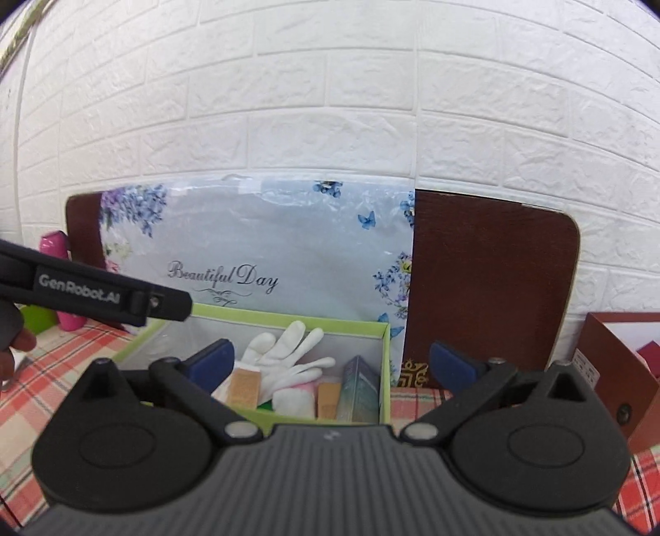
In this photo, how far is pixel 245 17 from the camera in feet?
0.97

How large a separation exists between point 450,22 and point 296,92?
20.8cm

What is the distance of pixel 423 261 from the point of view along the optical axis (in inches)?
12.75

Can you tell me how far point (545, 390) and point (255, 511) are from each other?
0.245ft

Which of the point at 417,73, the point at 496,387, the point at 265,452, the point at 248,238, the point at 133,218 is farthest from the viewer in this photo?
the point at 133,218

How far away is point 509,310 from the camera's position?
0.32 metres

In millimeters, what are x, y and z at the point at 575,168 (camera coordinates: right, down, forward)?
(298, -120, 270)

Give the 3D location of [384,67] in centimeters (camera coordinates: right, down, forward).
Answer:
(6.1, -22.5, 29.0)

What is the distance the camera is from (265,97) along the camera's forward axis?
327mm

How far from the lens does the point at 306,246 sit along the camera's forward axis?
1.132 ft

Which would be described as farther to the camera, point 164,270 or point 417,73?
point 164,270

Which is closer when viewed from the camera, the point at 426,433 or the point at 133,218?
the point at 426,433

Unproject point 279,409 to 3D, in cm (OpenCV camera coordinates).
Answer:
(-5.1, 14.4, 28.2)

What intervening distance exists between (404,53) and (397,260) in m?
0.24

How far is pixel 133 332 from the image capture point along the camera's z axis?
0.46m

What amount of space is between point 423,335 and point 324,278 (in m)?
0.14

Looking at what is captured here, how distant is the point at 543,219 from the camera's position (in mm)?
281

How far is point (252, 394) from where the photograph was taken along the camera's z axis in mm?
284

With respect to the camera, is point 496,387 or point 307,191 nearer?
point 496,387

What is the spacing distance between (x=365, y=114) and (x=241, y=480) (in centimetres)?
34.5

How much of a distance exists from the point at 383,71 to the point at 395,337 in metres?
0.31

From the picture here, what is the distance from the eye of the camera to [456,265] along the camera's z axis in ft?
1.04

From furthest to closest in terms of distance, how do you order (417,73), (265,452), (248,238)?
(248,238), (417,73), (265,452)
